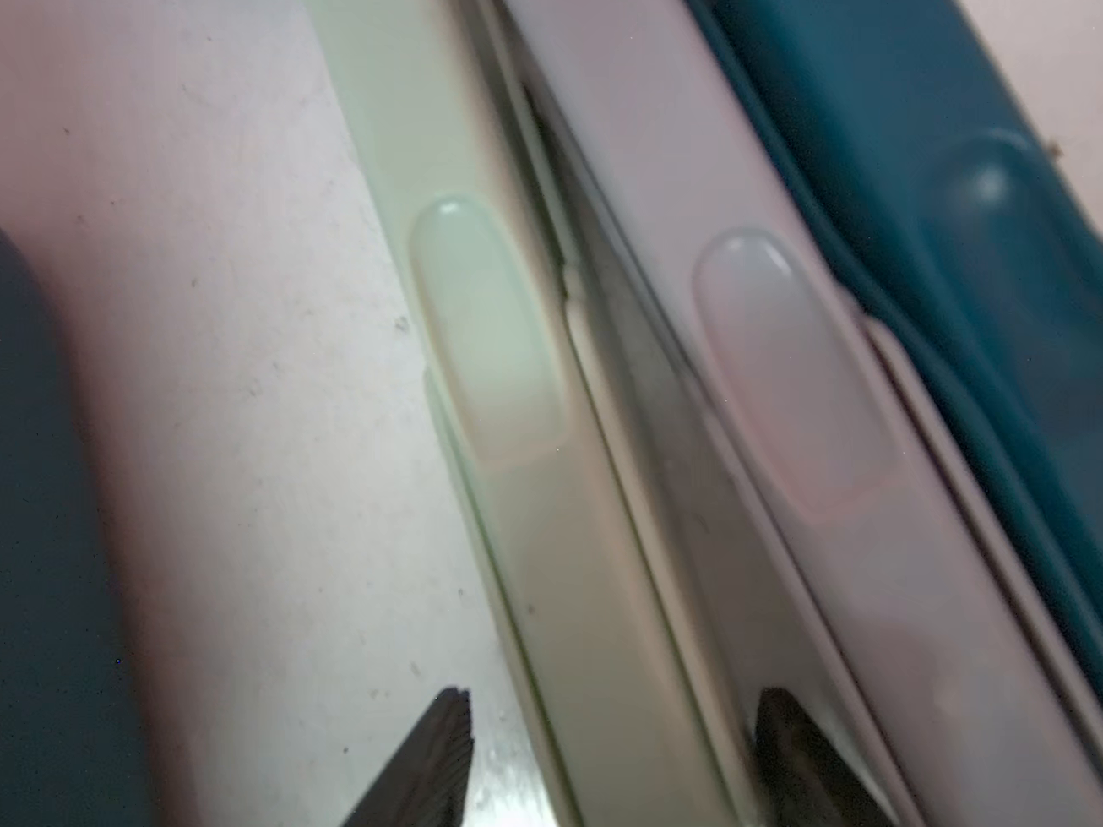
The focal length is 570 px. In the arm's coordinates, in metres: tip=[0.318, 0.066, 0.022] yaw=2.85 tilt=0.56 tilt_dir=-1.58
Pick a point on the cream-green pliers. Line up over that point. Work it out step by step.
Cream-green pliers: at (494, 332)
Spot straight below the gripper: (616, 722)
Gap right in the image ≈ -0.013 m
Gap up in the image ≈ 0.057 m
Image right, in the arm's axes = (cos(yaw), sin(yaw)) = (cos(2.85), sin(2.85)) = (-0.958, 0.287)
Image up, in the arm's axes = (-sin(yaw), cos(yaw)) = (-0.287, -0.958)
Move = gap right · image right + gap up · image up = -0.013 · (-0.958, 0.287) + 0.057 · (-0.287, -0.958) = (-0.004, -0.058) m
Target = tip + move = (0.318, 0.066) + (-0.004, -0.058) = (0.314, 0.008) m
Length of the move = √((-0.004)² + (-0.058)²) = 0.058 m
Already lined up (within 0.02 m)? 0.058 ≥ 0.02, so no
